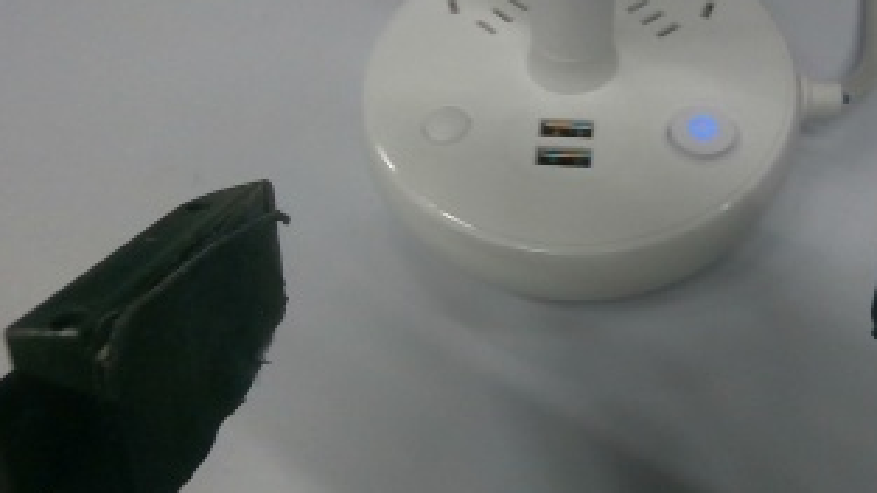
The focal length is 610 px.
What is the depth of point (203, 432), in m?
0.068
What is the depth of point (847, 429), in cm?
13.6
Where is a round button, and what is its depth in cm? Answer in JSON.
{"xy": [701, 133], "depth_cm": 14.6}
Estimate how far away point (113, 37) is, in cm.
23.2
